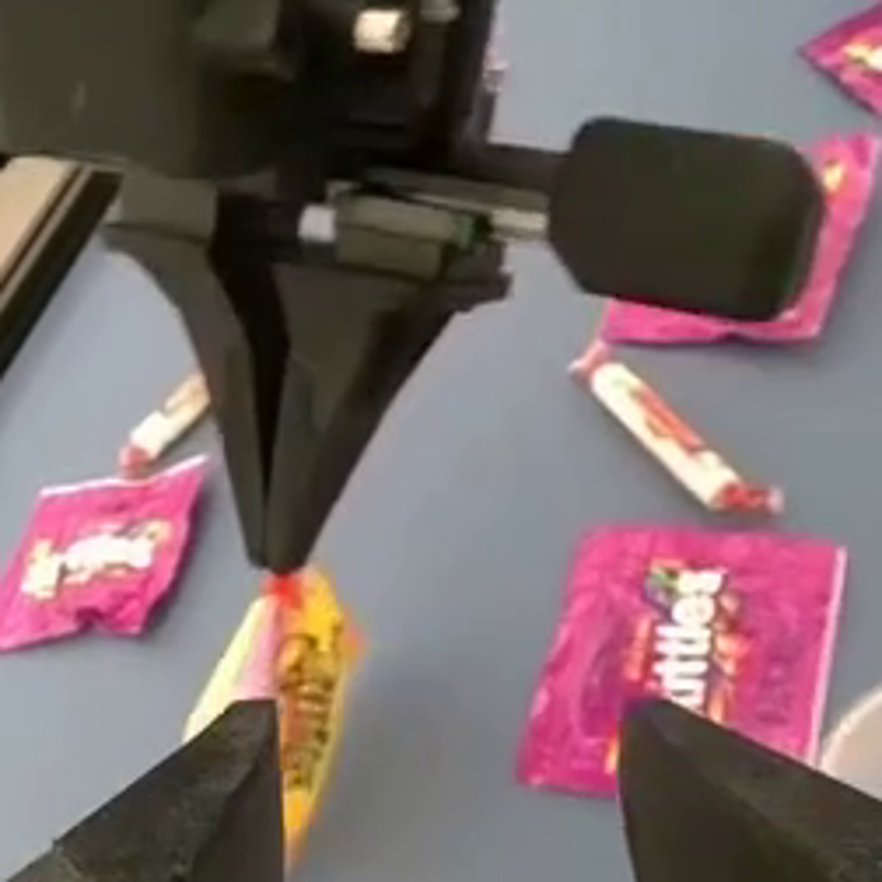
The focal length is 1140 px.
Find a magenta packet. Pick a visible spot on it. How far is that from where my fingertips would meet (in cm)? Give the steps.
Where the fingertips would meet: pixel (449, 769), depth ≈ 11.0 cm
Magenta packet: pixel (698, 607), depth ≈ 30.4 cm
Forward = object depth - fingertip depth = 30.4 - 11.0 = 19.4 cm
Right of the fingertips ≈ 8.5 cm
Down from the fingertips ≈ -0.9 cm
Straight-line distance = √(forward² + right² + down²) = √(19.4² + 8.5² + (-0.9)²) = 21.2 cm
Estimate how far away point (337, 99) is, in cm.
19.3
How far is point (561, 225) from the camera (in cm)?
18.0
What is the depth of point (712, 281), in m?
0.172
